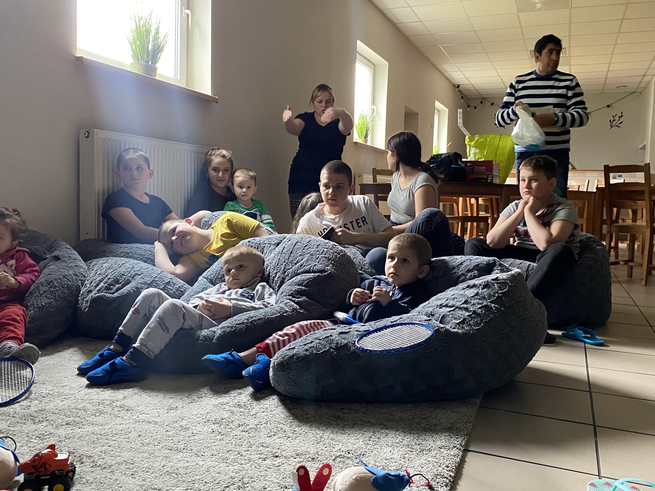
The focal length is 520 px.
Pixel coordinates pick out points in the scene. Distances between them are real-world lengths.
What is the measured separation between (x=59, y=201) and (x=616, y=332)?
8.51 feet

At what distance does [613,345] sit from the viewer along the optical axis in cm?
208

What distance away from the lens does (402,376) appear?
1.33m

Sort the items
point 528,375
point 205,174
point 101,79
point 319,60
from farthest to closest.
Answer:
1. point 319,60
2. point 205,174
3. point 101,79
4. point 528,375

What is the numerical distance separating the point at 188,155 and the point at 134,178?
22.6 inches

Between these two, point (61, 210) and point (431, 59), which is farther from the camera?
point (431, 59)

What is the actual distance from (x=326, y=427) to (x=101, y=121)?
2.05 metres

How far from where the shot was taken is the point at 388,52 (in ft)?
19.6

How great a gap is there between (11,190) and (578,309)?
8.19 ft

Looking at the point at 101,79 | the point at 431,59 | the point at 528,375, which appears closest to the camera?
the point at 528,375

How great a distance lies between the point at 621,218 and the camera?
7.59 metres

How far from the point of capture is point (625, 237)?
7.32 m

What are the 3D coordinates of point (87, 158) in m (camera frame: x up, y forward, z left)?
(0.41, 2.48, 1.14)

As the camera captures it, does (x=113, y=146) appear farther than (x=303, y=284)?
Yes

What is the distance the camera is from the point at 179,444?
113 cm

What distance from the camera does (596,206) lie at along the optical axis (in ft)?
14.6

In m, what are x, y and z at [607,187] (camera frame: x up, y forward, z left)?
(0.49, 4.38, -2.35)

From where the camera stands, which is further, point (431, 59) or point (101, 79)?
point (431, 59)

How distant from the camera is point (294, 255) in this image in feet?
6.50

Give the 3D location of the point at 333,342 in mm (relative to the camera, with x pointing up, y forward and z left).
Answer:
(-254, 1359, -16)

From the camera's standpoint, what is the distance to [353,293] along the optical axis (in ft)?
6.01

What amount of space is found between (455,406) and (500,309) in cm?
30

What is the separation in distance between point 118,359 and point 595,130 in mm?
9683
